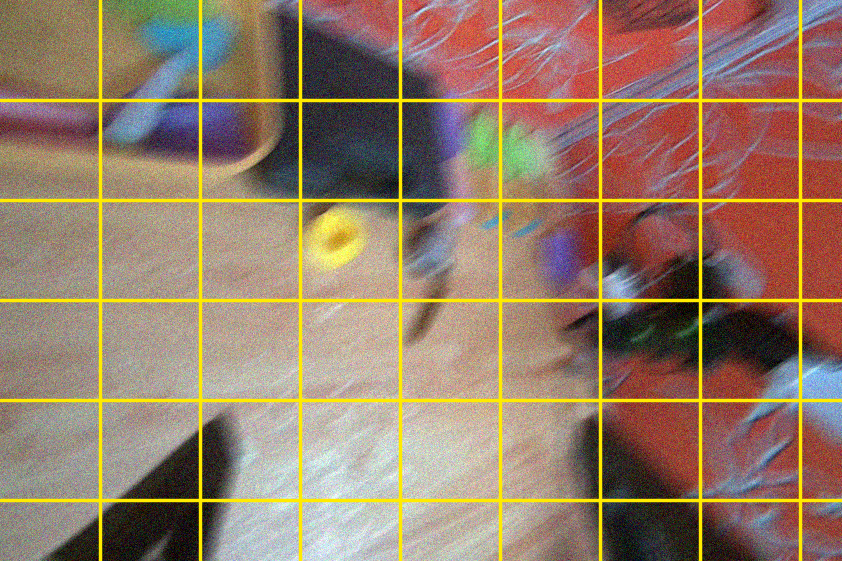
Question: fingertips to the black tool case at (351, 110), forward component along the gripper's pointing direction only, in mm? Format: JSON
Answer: {"answer_mm": 350}

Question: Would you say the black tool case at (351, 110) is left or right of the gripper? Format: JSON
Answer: {"answer": "left"}

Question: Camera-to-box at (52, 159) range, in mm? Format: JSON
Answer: {"answer_mm": 238}

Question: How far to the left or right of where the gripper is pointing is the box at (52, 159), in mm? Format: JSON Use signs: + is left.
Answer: {"left_mm": 234}

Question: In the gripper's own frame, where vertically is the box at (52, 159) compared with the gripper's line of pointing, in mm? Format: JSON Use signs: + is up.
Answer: {"up_mm": 21}

